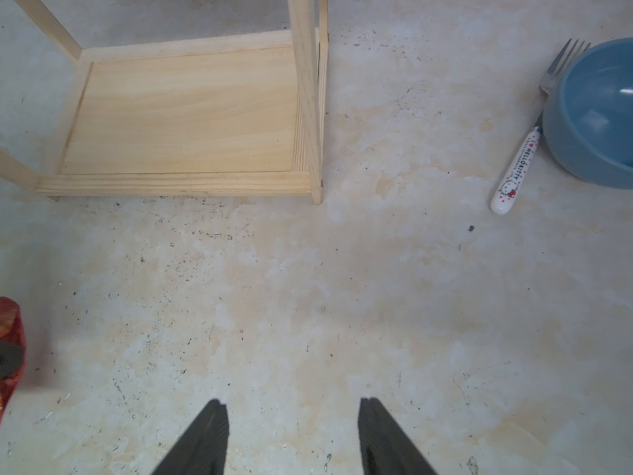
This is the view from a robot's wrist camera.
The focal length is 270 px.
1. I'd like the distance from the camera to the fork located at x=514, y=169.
25.0cm
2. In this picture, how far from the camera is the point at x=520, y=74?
28.7cm
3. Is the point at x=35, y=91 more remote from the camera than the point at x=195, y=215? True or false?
true
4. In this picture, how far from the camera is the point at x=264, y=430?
20.3cm
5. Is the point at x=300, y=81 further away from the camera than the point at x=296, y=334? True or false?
false
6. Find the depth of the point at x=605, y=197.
24.5cm
